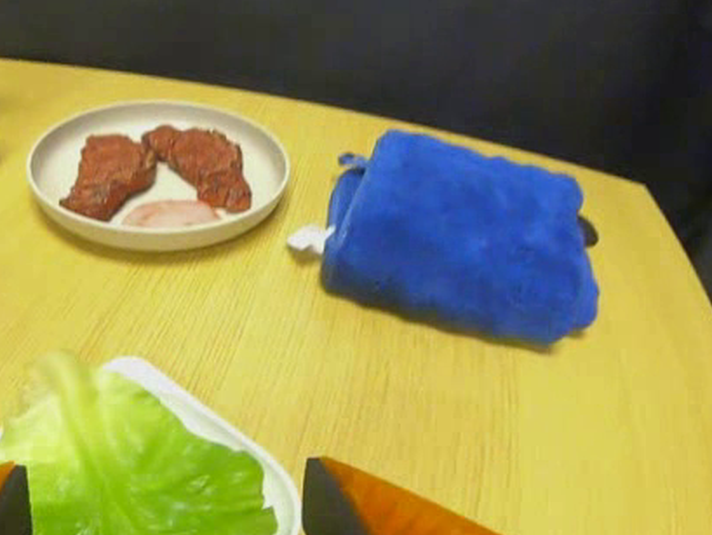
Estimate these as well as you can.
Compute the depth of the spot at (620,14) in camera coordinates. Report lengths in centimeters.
About 50.3cm
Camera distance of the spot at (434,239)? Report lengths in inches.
About 12.1in
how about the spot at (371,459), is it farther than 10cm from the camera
Yes
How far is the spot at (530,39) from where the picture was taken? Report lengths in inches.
About 21.4in
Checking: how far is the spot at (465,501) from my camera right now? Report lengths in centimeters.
About 24.3cm
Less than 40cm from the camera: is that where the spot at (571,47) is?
No
